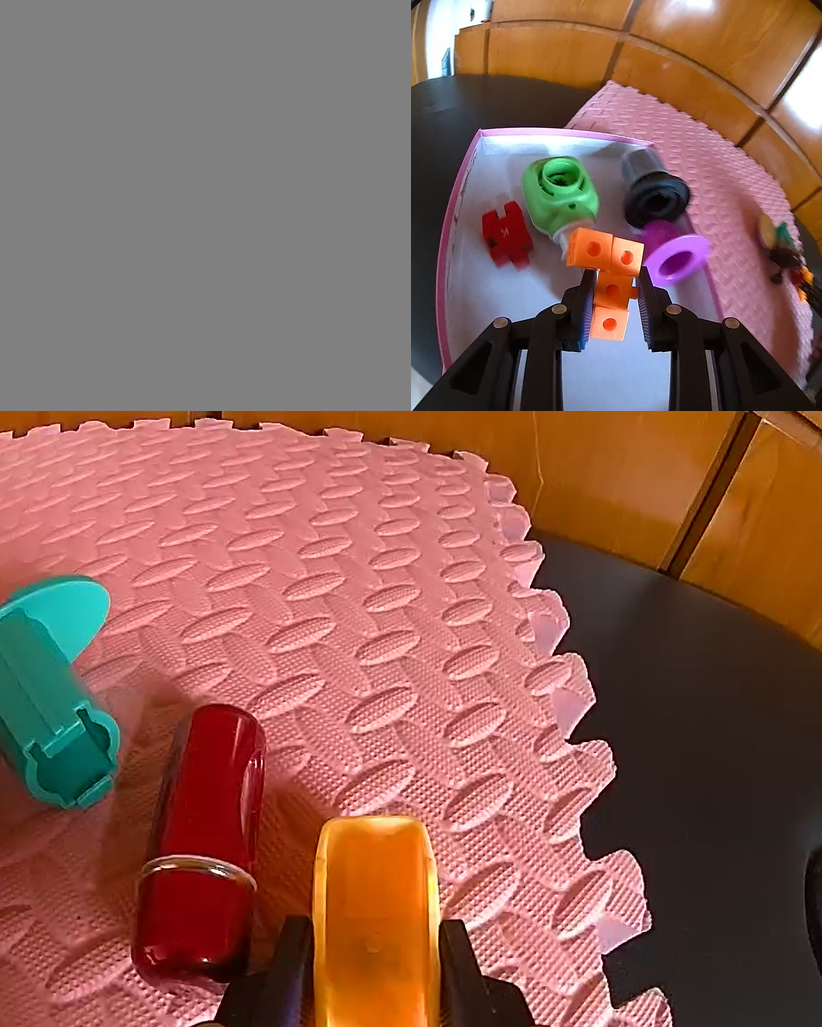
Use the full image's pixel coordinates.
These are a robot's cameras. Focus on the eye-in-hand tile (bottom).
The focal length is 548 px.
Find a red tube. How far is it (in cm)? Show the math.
Pixel: (206, 845)
Endpoints: (152, 838), (257, 849)
Apparent size = sqrt((257 - 152)^2 + (849 - 838)^2) = 106 px
Real size: about 2.4 cm
Distance = focal length * real size / apparent size = 548 * 2.4 / 106 = 12.4 cm
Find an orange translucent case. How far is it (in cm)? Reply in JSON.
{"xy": [375, 951], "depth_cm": 10.7}
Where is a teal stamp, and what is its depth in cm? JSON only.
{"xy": [30, 695], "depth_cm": 11.5}
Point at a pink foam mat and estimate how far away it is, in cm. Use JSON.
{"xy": [296, 597], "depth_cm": 20.6}
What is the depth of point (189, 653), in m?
0.179
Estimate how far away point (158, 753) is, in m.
0.155
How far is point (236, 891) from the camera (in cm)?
11.1
